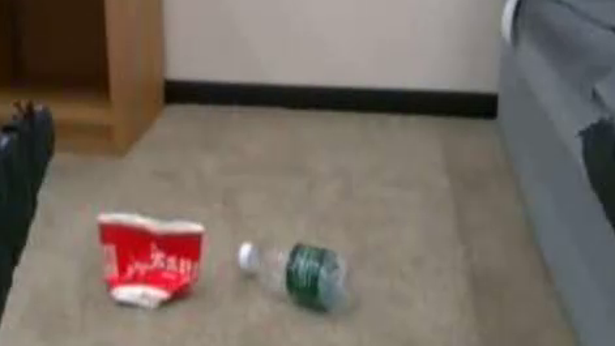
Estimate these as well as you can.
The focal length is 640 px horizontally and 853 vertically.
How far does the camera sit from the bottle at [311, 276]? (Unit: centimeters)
86.5 centimeters.
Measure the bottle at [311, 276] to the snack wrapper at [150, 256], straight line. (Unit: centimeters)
23.4 centimeters.
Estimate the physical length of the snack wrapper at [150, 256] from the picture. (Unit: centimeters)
15.0 centimeters.
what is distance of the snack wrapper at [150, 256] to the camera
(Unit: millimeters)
916 millimeters.
